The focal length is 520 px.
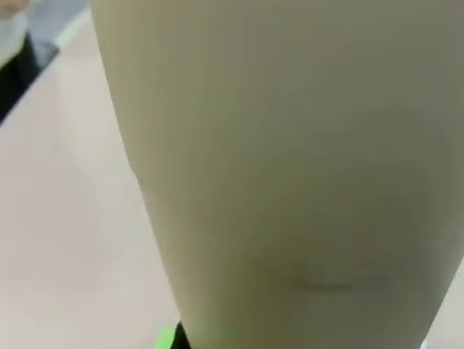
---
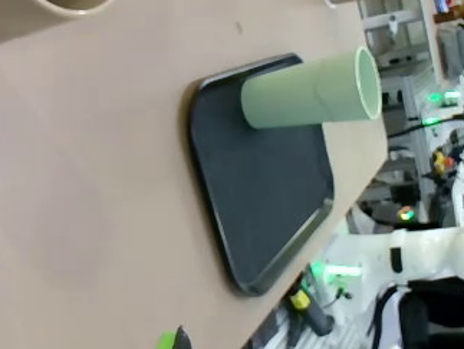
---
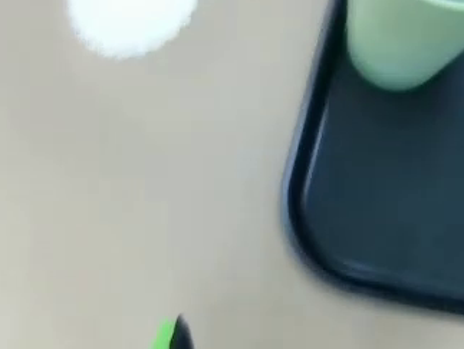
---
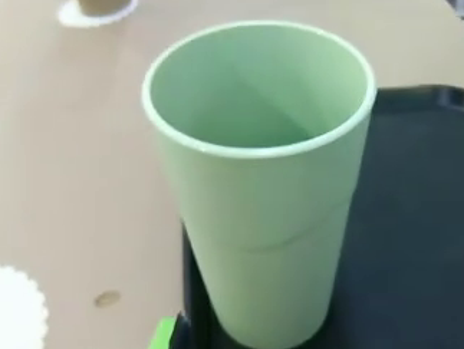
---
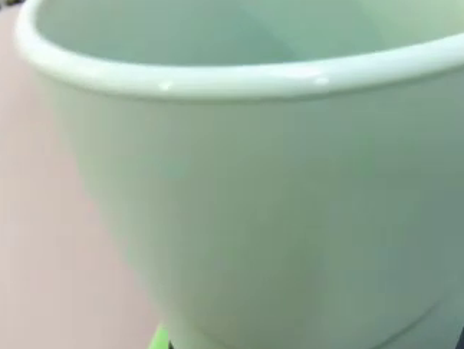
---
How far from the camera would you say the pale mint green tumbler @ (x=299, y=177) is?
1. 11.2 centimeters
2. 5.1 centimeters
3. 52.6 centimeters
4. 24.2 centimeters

2.

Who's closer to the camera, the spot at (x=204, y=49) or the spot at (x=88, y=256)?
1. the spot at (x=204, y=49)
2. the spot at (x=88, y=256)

1.

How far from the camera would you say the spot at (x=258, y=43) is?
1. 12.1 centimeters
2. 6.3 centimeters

1.

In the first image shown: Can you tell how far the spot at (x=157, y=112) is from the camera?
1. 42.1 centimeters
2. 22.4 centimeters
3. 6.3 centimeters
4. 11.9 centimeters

3.

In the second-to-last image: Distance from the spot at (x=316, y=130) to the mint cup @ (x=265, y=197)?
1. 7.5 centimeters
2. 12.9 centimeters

1.

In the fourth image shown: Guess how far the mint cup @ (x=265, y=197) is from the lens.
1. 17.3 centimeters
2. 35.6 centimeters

1.

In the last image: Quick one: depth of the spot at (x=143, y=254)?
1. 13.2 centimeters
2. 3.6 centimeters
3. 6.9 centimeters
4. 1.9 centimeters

3.

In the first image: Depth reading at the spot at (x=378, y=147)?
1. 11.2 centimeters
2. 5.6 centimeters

2.

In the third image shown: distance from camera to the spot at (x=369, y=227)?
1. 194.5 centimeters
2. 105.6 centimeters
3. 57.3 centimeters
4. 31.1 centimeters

4.

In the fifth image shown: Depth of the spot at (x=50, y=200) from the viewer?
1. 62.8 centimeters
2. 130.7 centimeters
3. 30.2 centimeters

3.

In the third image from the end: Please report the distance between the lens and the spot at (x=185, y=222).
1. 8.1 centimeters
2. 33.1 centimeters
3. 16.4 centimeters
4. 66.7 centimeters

2.

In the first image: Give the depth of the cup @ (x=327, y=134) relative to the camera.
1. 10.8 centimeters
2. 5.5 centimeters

2.

